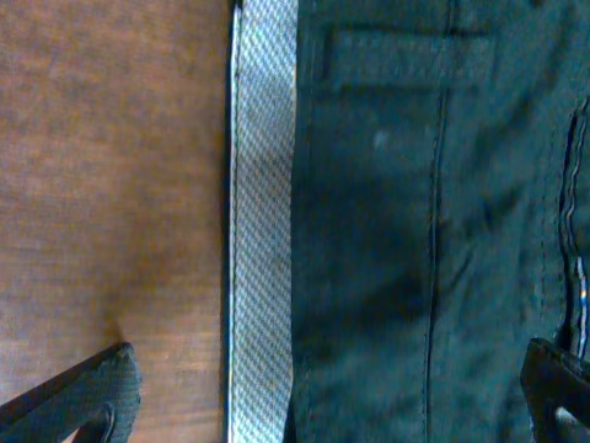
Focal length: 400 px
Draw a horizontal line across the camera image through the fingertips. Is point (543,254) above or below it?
above

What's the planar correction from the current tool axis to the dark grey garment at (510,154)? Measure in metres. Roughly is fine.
0.07 metres to the right / 0.03 metres up

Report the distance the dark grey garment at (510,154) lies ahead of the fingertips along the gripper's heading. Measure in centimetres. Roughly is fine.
8 centimetres

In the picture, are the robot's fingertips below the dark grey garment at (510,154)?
yes

